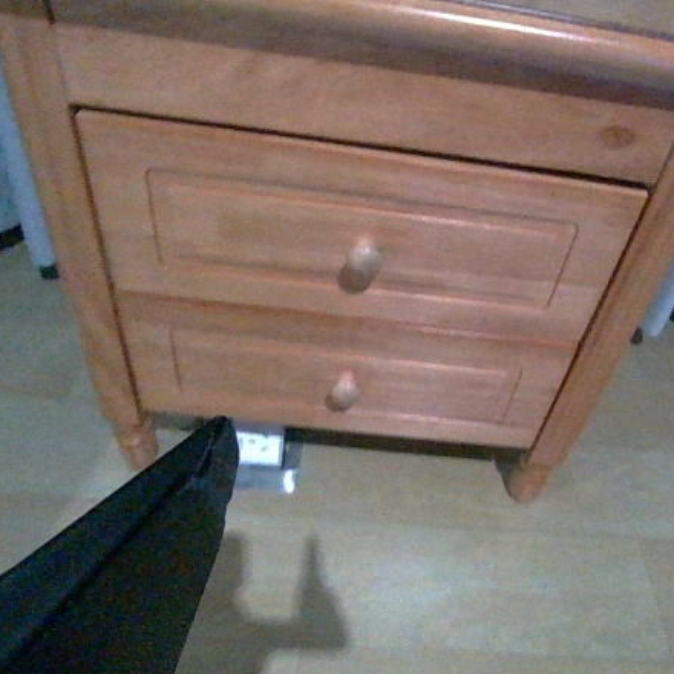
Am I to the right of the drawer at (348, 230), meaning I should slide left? Yes.
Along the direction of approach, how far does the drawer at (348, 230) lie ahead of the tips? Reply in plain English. 0.311 m forward.
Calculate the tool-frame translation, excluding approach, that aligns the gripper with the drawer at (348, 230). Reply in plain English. The gripper should go 0.059 m left and 0.088 m down.
